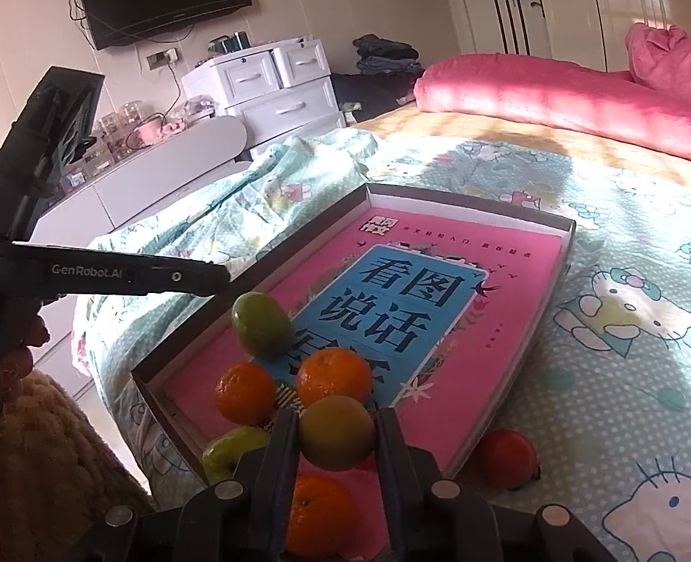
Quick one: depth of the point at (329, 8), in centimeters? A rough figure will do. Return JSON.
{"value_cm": 180}
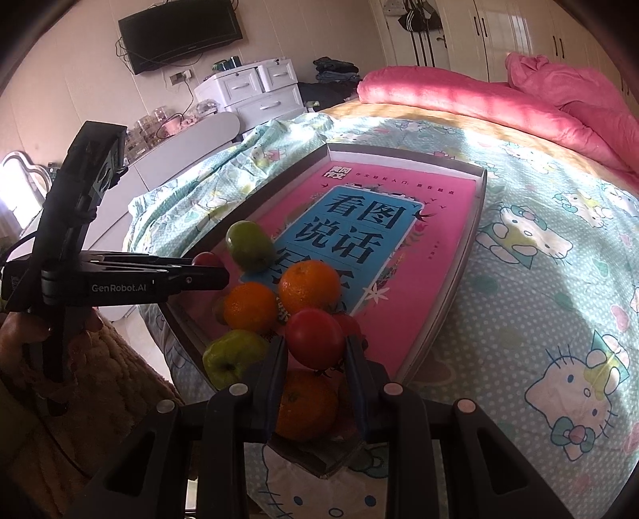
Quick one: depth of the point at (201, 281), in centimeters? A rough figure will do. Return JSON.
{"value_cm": 17}
